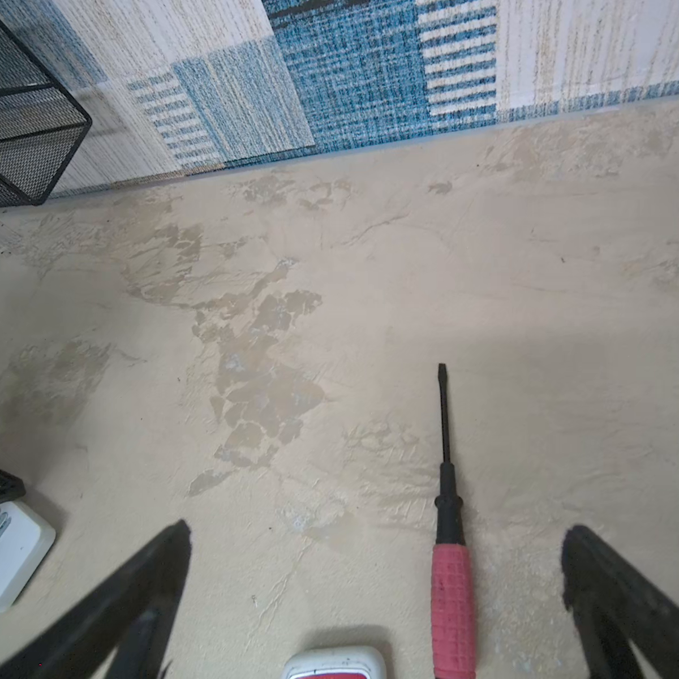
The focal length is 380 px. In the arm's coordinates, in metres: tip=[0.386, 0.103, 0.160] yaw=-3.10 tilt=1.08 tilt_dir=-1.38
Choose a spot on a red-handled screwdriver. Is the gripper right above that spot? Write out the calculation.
Red-handled screwdriver: at (452, 574)
Going straight down, the gripper lands at: (438, 582)
Error right in the picture ≈ 0.007 m
Error up in the picture ≈ 0.003 m
Picture right, in the arm's axes = (cos(yaw), sin(yaw)) = (cos(-3.10), sin(-3.10)) = (-0.999, -0.042)
Picture up, in the arm's axes = (-sin(yaw), cos(yaw)) = (0.042, -0.999)
Move = error right × picture right + error up × picture up = 0.007 × (-0.999, -0.042) + 0.003 × (0.042, -0.999) = (-0.007, -0.003) m
Target = tip + move = (0.386, 0.103) + (-0.007, -0.003) = (0.379, 0.100) m
Length of the move = √((-0.007)² + (-0.003)²) = 0.008 m
Lined up (within 0.02 m)? 0.008 < 0.02, so yes
